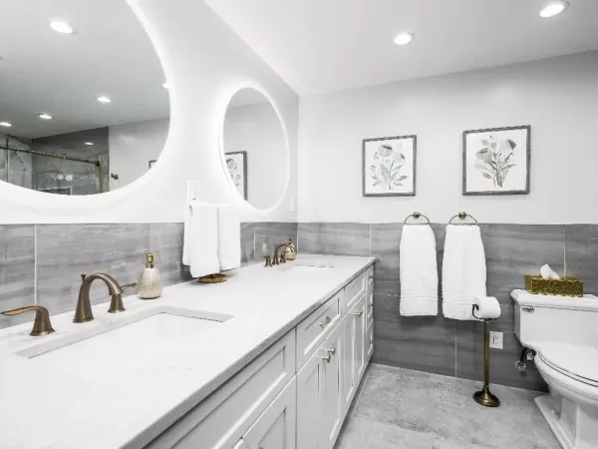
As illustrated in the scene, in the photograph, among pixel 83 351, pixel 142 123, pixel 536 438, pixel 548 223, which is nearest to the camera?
pixel 83 351

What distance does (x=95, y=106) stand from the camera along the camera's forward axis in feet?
3.42

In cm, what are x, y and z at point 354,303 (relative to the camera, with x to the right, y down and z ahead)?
(33, 48, 180)

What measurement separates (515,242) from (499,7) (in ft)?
4.85

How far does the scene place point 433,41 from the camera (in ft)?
6.36

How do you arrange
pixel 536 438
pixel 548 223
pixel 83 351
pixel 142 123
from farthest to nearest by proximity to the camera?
pixel 548 223, pixel 536 438, pixel 142 123, pixel 83 351

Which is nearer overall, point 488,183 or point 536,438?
point 536,438

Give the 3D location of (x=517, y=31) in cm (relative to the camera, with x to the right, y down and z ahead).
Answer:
(133, -117, 183)

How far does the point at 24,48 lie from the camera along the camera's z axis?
0.83m

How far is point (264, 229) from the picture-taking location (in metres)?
2.12

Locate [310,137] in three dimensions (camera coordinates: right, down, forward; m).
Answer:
(0.11, -0.80, 2.77)

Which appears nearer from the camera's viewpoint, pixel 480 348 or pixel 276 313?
pixel 276 313

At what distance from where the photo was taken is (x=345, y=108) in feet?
8.69

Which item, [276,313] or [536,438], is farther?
[536,438]

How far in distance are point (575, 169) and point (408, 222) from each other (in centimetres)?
112

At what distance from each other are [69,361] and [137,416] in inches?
13.7

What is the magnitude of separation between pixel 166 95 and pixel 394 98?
1879 mm

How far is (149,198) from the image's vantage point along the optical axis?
1216 mm

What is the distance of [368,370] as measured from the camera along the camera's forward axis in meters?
2.40

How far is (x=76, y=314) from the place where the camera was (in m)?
0.86

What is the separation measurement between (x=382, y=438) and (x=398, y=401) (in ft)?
1.32

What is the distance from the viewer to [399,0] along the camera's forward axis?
1.57m

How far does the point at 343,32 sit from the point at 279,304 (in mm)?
1697
